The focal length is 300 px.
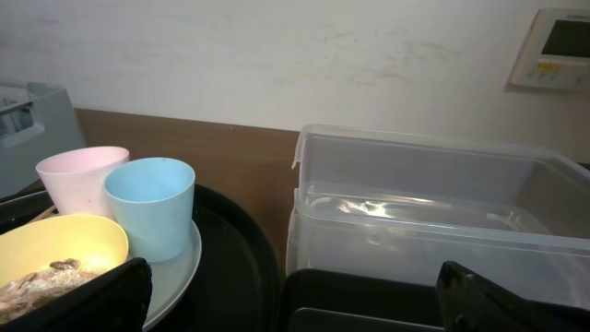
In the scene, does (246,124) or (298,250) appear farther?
(246,124)

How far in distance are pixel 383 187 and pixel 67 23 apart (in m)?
0.654

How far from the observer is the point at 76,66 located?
1.997ft

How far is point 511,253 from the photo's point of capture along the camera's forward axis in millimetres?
229

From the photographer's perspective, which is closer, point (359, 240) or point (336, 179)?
point (359, 240)

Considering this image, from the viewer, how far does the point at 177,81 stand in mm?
603

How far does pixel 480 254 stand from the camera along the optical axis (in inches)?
9.15

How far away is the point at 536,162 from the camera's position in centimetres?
38.1

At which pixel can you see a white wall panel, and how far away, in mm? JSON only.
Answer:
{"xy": [553, 46], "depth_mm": 482}

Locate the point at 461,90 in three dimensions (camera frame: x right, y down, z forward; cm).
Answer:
(31.4, -13.8, 55.2)

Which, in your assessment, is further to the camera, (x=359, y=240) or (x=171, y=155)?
(x=171, y=155)

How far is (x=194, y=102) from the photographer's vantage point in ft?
2.040

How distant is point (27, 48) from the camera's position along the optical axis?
23.59 inches

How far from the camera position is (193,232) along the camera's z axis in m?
0.293

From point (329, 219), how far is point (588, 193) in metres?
0.311

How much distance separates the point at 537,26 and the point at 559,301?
1.422 feet

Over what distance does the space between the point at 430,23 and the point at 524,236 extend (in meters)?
0.414

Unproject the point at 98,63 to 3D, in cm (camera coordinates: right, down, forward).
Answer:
(-39.3, -20.7, 60.0)
